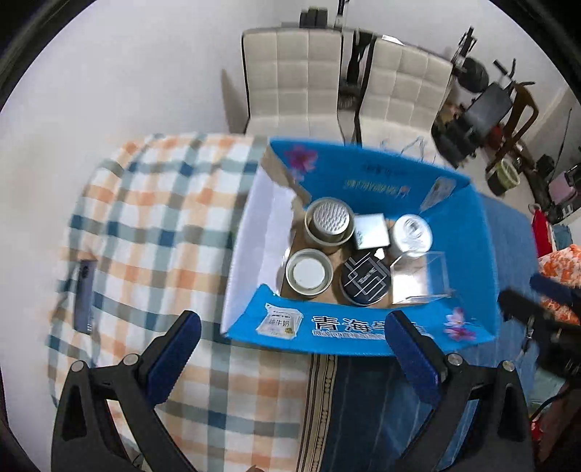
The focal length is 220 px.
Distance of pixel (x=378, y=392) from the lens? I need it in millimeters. That's 259 mm.
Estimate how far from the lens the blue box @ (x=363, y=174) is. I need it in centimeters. It's roughly 29.6 cm from the lens.
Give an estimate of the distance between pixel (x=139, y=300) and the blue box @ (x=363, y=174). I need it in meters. About 0.407 m, straight-line.
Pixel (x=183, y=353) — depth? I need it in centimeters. Close to 8.6 cm.
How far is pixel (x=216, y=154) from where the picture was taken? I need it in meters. Estimated at 0.395 m.
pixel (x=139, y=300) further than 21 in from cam nope
